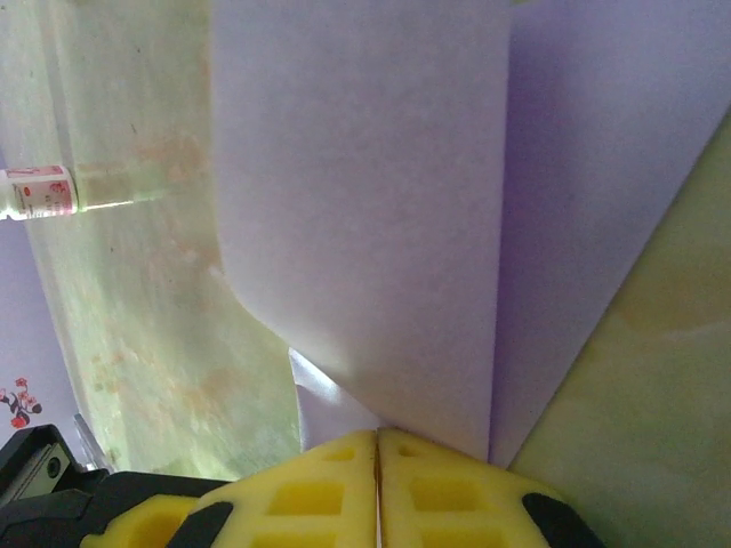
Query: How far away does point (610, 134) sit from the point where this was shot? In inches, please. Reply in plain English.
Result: From where the picture was taken, point (610, 134) is about 2.0 inches away.
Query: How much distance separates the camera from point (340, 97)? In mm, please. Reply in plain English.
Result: The z-distance from the camera to point (340, 97) is 77 millimetres.
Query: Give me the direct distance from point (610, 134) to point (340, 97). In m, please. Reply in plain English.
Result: Going straight from point (610, 134) to point (340, 97) covers 0.044 metres.
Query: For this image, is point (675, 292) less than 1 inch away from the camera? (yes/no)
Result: no
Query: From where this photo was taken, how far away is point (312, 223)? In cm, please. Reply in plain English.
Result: Measured from the camera, point (312, 223) is 9.2 centimetres away.
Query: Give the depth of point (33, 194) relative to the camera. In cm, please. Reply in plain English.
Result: The z-distance from the camera to point (33, 194) is 25.0 centimetres.
